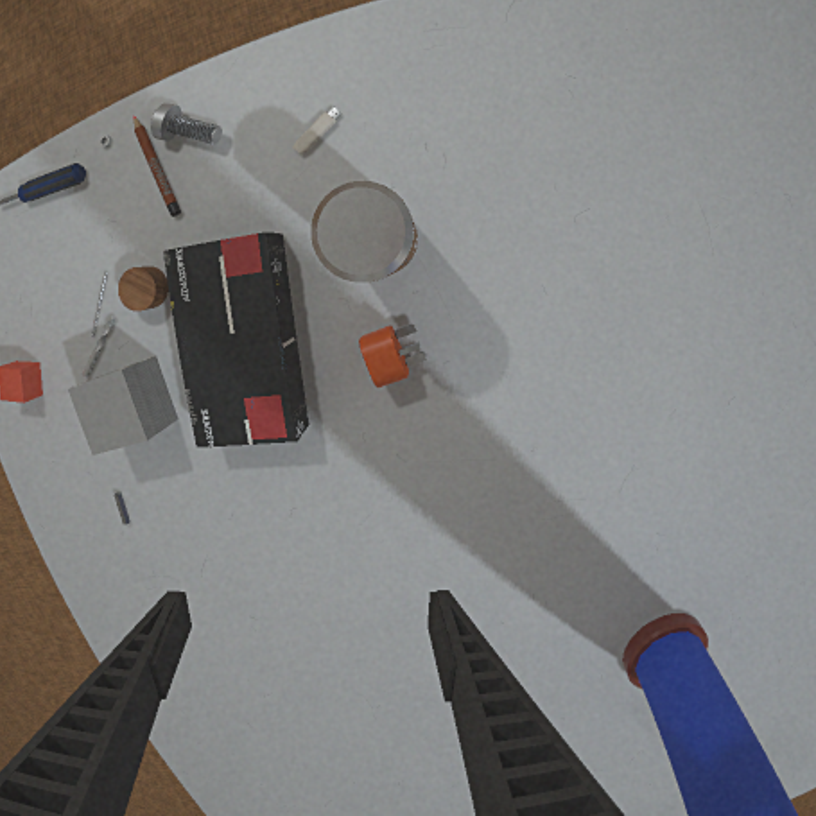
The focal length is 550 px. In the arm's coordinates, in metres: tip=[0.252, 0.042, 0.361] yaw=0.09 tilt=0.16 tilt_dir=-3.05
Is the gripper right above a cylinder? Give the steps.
Cylinder: at (142, 287)
Where the gripper would land: (386, 381)
Gap right in the image ≈ -0.193 m
Gap up in the image ≈ 0.069 m
Image right, in the arm's axes = (cos(yaw), sin(yaw)) = (cos(0.09), sin(0.09)) = (0.996, 0.090)
Image up, in the arm's axes = (-sin(yaw), cos(yaw)) = (-0.090, 0.996)
Move = gap right × image right + gap up × image up = -0.193 × (0.996, 0.090) + 0.069 × (-0.090, 0.996) = (-0.198, 0.051) m
Goal = tip + move = (0.252, 0.042) + (-0.198, 0.051) = (0.054, 0.093) m
Length of the move = √((-0.198)² + 0.051²) = 0.204 m
Lined up (within 0.02 m)? 0.204 ≥ 0.02, so no
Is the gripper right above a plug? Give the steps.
Plug: at (388, 354)
Where the gripper would land: (386, 381)
Gap right in the image ≈ 0.002 m
Gap up in the image ≈ 0.020 m
Image right, in the arm's axes = (cos(yaw), sin(yaw)) = (cos(0.09), sin(0.09)) = (0.996, 0.090)
Image up, in the arm's axes = (-sin(yaw), cos(yaw)) = (-0.090, 0.996)
Move = gap right × image right + gap up × image up = 0.002 × (0.996, 0.090) + 0.020 × (-0.090, 0.996) = (0.000, 0.020) m
Goal = tip + move = (0.252, 0.042) + (0.000, 0.020) = (0.252, 0.062) m
Length of the move = √(0.000² + 0.020²) = 0.02000 m
Lined up (within 0.02 m)? 0.02000 ≥ 0.02, so no
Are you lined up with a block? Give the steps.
Block: at (124, 406)
Where the gripper would land: (386, 381)
Gap right in the image ≈ -0.198 m
Gap up in the image ≈ -0.019 m
Image right, in the arm's axes = (cos(yaw), sin(yaw)) = (cos(0.09), sin(0.09)) = (0.996, 0.090)
Image up, in the arm's axes = (-sin(yaw), cos(yaw)) = (-0.090, 0.996)
Move = gap right × image right + gap up × image up = -0.198 × (0.996, 0.090) + (-0.019) × (-0.090, 0.996) = (-0.195, -0.037) m
Goal = tip + move = (0.252, 0.042) + (-0.195, -0.037) = (0.057, 0.005) m
Length of the move = √((-0.195)² + (-0.037)²) = 0.198 m
Lined up (within 0.02 m)? 0.198 ≥ 0.02, so no
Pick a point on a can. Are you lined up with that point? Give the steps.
Can: at (363, 232)
Where the gripper would land: (386, 381)
Gap right in the image ≈ -0.004 m
Gap up in the image ≈ 0.099 m
Image right, in the arm's axes = (cos(yaw), sin(yaw)) = (cos(0.09), sin(0.09)) = (0.996, 0.090)
Image up, in the arm's axes = (-sin(yaw), cos(yaw)) = (-0.090, 0.996)
Move = gap right × image right + gap up × image up = -0.004 × (0.996, 0.090) + 0.099 × (-0.090, 0.996) = (-0.013, 0.098) m
Goal = tip + move = (0.252, 0.042) + (-0.013, 0.098) = (0.239, 0.140) m
Length of the move = √((-0.013)² + 0.098²) = 0.099 m
Lined up (within 0.02 m)? 0.099 ≥ 0.02, so no
